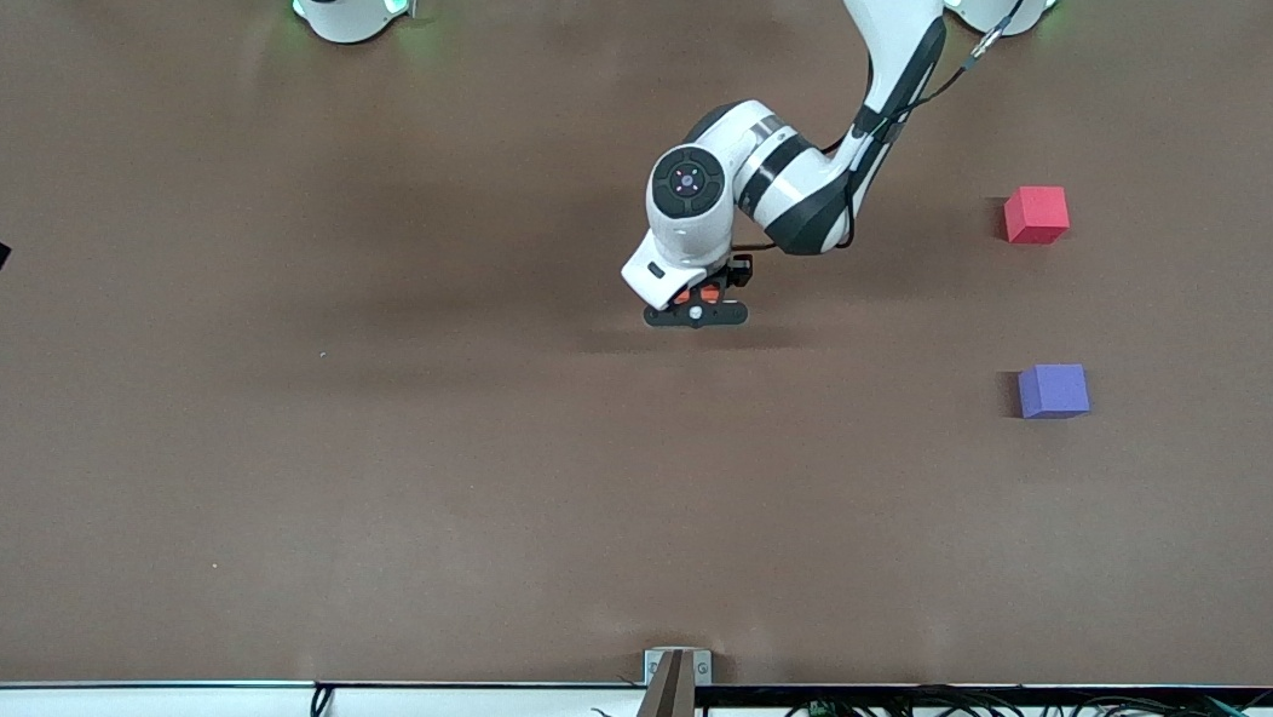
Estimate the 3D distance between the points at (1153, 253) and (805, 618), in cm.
71.5
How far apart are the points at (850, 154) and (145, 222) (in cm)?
104.6
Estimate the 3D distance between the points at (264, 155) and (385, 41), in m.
0.262
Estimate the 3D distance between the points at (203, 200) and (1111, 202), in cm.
135.0
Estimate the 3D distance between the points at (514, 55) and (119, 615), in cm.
94.0
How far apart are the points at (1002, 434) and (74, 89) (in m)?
1.496
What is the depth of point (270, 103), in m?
1.256
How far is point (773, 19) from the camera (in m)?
1.288
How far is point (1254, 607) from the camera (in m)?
0.973
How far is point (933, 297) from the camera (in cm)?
112.4
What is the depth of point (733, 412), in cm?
107.1
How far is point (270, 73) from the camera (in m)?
1.275
